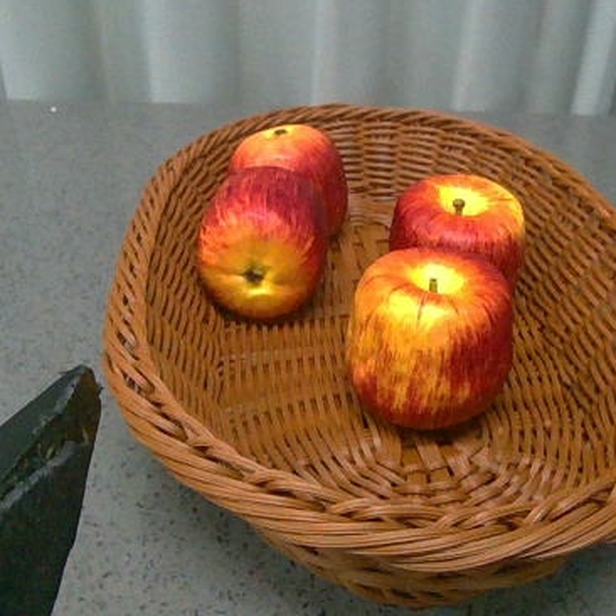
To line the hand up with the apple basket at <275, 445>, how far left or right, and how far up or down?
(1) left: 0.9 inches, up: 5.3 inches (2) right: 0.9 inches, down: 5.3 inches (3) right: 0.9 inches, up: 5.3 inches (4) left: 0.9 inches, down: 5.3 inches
(4) left: 0.9 inches, down: 5.3 inches
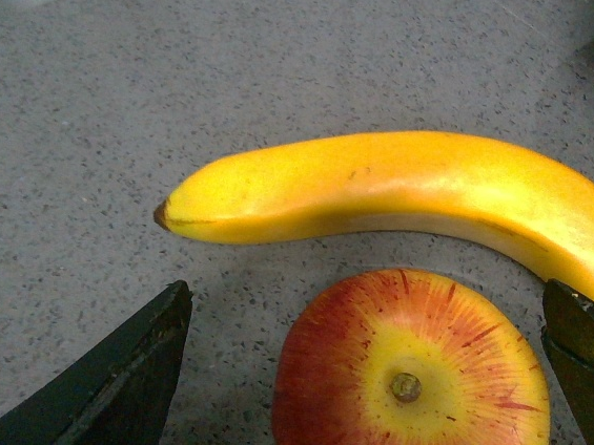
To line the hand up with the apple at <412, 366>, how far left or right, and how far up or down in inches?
Right: 0.5 inches, down: 0.5 inches
